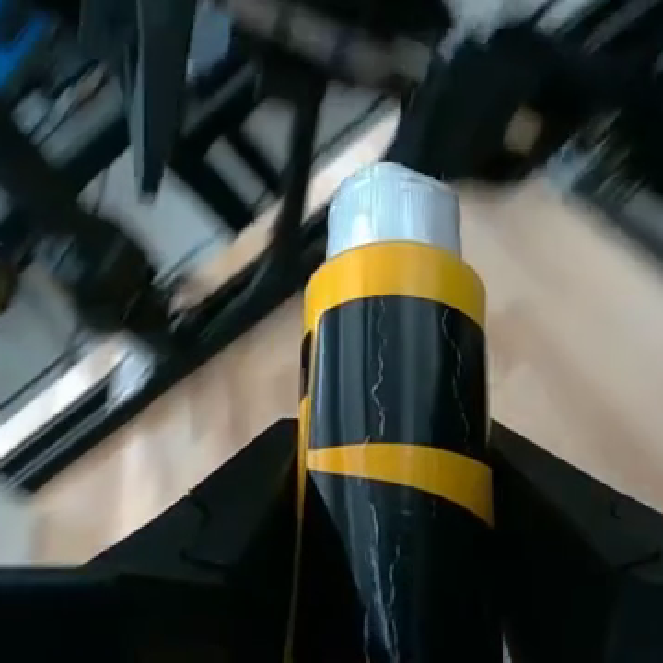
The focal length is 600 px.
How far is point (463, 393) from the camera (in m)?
0.085
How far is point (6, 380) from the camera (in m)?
3.420
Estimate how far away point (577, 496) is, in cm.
7.4
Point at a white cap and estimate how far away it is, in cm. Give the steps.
Location: (393, 205)
Edge pixels: (329, 210), (456, 208)
Apparent span = √((456 - 329)² + (210 - 208)²) = 127 px
True span ≈ 2.3 cm
Depth = focal length · true span / apparent span = 600 · 2.3 / 127 = 10.9 cm
